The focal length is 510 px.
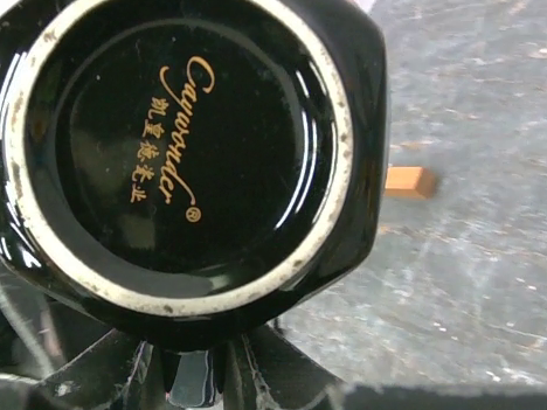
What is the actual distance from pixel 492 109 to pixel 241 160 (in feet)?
1.608

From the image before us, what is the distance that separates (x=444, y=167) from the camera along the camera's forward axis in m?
0.532

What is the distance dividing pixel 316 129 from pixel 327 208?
13 mm

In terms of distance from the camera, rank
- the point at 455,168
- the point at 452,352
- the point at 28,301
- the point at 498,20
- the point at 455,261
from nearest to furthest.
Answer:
1. the point at 28,301
2. the point at 452,352
3. the point at 455,261
4. the point at 455,168
5. the point at 498,20

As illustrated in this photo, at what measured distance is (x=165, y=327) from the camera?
0.265ft

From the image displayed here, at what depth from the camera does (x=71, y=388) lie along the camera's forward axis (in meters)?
0.069

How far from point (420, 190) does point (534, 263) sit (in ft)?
0.425

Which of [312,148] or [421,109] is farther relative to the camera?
[421,109]

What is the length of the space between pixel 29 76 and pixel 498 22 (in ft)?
1.915

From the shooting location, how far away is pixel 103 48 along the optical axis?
3.10 inches

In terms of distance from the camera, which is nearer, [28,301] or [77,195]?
[77,195]

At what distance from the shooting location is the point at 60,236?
0.242 feet

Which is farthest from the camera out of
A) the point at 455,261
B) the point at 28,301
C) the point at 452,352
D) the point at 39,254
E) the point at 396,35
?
the point at 396,35

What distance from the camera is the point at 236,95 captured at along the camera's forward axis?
84 mm

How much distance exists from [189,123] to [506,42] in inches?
21.25

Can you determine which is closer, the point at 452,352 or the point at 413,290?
the point at 452,352

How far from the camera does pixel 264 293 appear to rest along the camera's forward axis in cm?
8.0

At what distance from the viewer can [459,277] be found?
463 mm

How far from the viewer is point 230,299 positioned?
0.257 ft

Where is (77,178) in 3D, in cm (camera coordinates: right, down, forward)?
(-3.2, -0.5, 8.1)

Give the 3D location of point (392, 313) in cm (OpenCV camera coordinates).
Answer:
(11.1, 10.4, 49.6)

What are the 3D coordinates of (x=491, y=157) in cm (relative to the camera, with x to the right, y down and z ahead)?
(19.6, -4.3, 49.7)

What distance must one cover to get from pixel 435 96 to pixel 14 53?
0.562 m
